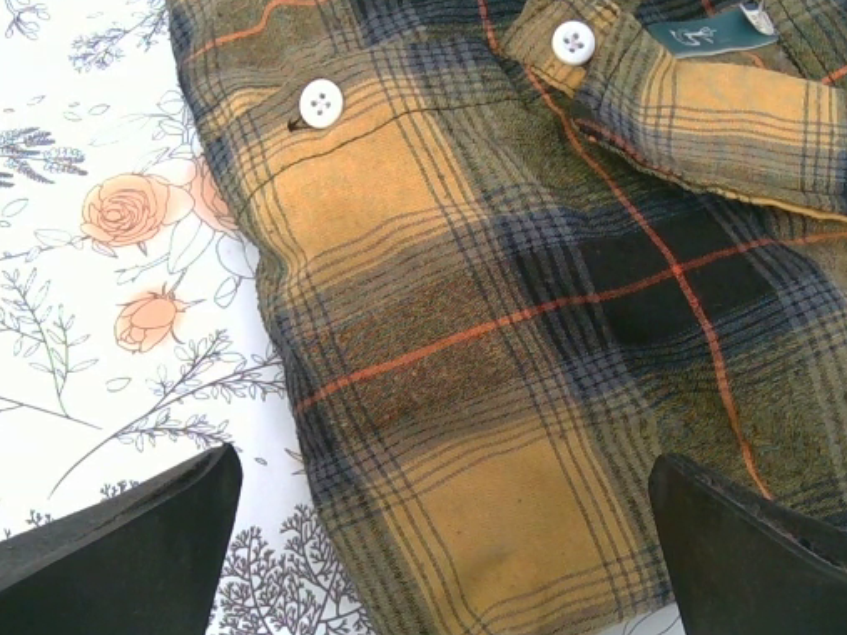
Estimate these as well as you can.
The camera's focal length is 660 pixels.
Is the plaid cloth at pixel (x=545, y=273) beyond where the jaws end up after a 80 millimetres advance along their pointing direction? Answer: No.
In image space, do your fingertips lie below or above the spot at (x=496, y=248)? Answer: Below.
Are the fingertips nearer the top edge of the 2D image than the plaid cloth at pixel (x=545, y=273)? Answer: No.
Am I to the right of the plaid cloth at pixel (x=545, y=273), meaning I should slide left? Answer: No.
